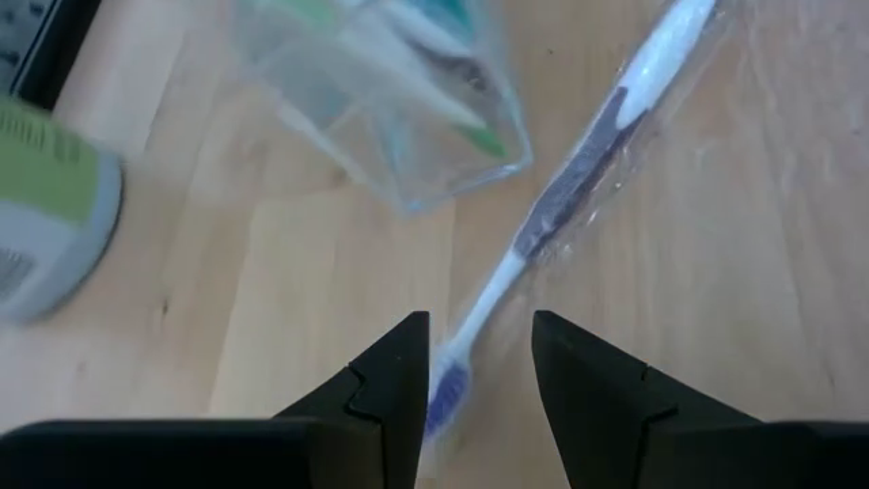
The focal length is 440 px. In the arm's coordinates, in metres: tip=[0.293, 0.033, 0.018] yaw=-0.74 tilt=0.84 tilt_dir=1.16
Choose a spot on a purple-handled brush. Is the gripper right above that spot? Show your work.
Purple-handled brush: at (570, 177)
Spot straight below the gripper: (502, 347)
Error right in the image: about 0.026 m
Error up in the image: about 0.053 m
Image right, in the arm's axes = (cos(yaw), sin(yaw)) = (cos(-0.74), sin(-0.74)) = (0.738, -0.674)
Image up, in the arm's axes = (-sin(yaw), cos(yaw)) = (0.674, 0.738)
Move = error right * image right + error up * image up = 0.026 * (0.738, -0.674) + 0.053 * (0.674, 0.738) = (0.055, 0.022) m
New position = tip + move = (0.293, 0.033) + (0.055, 0.022) = (0.348, 0.055) m
Distance to move = sqrt(0.055^2 + 0.022^2) = 0.059 m
Lined up (within 0.02 m)? 0.059 >= 0.02, so no
